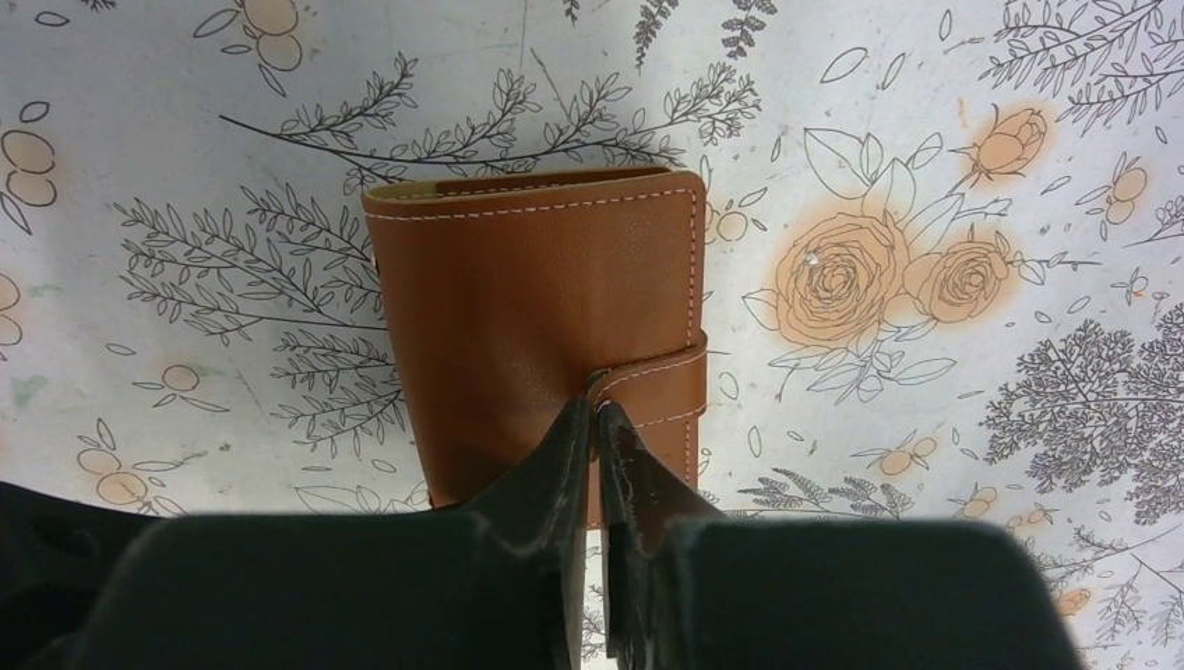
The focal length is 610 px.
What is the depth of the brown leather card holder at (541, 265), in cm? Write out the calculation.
Actual size ≈ 7.5 cm
Edge pixels: (394, 346), (699, 321)
Apparent size = √((699 - 394)² + (346 - 321)²) = 306 px
Distance from the camera = focal length × actual size / apparent size = 610 × 7.5 / 306 = 15.0 cm
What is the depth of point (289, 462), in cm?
17.2
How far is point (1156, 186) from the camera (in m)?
0.174
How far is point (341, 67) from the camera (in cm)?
12.9
